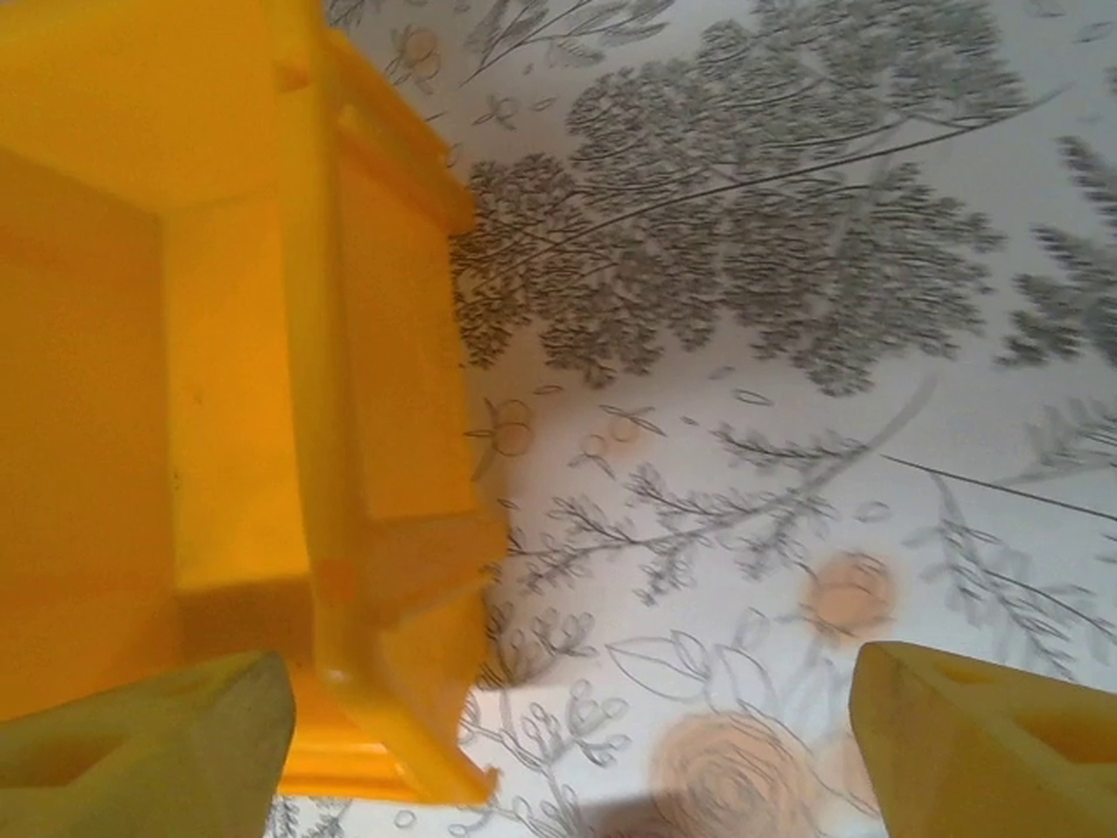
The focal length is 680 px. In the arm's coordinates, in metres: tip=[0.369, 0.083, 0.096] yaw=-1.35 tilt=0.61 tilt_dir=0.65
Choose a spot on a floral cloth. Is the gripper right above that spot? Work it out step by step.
Floral cloth: pixel (786, 269)
Where the gripper would land: (662, 593)
Gap right in the image ≈ 0.034 m
Gap up in the image ≈ 0.079 m
Image right, in the arm's axes = (cos(yaw), sin(yaw)) = (cos(-1.35), sin(-1.35)) = (0.219, -0.976)
Image up, in the arm's axes = (-sin(yaw), cos(yaw)) = (0.976, 0.219)
Move = gap right × image right + gap up × image up = 0.034 × (0.219, -0.976) + 0.079 × (0.976, 0.219) = (0.085, -0.016) m
New position = tip + move = (0.369, 0.083) + (0.085, -0.016) = (0.454, 0.067) m
Length of the move = √(0.085² + (-0.016)²) = 0.086 m
Lined up (within 0.02 m)? 0.086 ≥ 0.02, so no
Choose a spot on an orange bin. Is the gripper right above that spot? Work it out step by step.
Orange bin: pixel (234, 458)
Where the gripper would land: (662, 593)
Gap right in the image ≈ -0.127 m
Gap up in the image ≈ 0.038 m
Image right, in the arm's axes = (cos(yaw), sin(yaw)) = (cos(-1.35), sin(-1.35)) = (0.219, -0.976)
Image up, in the arm's axes = (-sin(yaw), cos(yaw)) = (0.976, 0.219)
Move = gap right × image right + gap up × image up = -0.127 × (0.219, -0.976) + 0.038 × (0.976, 0.219) = (0.009, 0.132) m
New position = tip + move = (0.369, 0.083) + (0.009, 0.132) = (0.378, 0.215) m
Length of the move = √(0.009² + 0.132²) = 0.132 m
Lined up (within 0.02 m)? 0.132 ≥ 0.02, so no
